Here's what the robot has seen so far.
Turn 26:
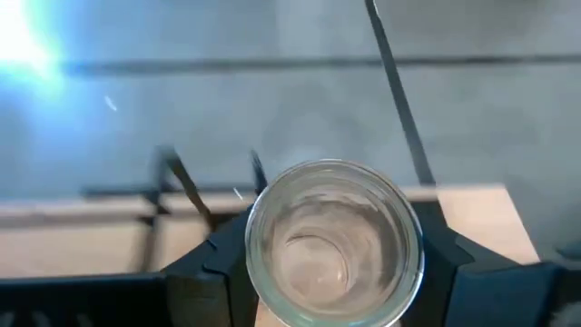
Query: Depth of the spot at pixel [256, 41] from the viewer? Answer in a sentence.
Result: The depth is 1.91m.
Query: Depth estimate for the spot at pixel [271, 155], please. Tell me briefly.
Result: 1.45m or so.
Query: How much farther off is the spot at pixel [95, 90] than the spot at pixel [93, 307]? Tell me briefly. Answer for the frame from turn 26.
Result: 1.64m behind.
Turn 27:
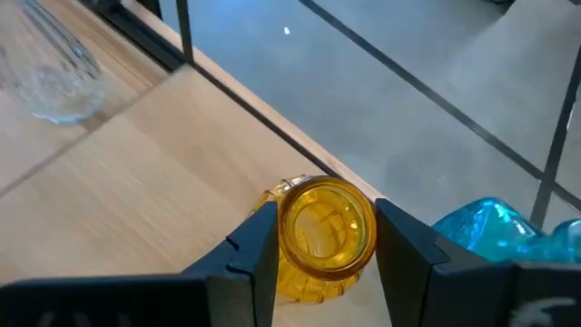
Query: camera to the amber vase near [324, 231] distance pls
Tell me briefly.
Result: Roughly 0.10m from the viewpoint.
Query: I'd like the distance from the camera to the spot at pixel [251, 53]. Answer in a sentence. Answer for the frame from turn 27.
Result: Its depth is about 1.44m.
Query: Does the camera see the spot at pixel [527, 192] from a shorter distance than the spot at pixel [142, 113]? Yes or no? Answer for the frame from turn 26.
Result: Yes.
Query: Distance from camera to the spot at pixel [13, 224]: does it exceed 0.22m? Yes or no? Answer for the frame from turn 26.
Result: Yes.
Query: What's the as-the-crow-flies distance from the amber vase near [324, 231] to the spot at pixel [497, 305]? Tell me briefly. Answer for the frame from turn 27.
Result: Somewhere around 0.06m.
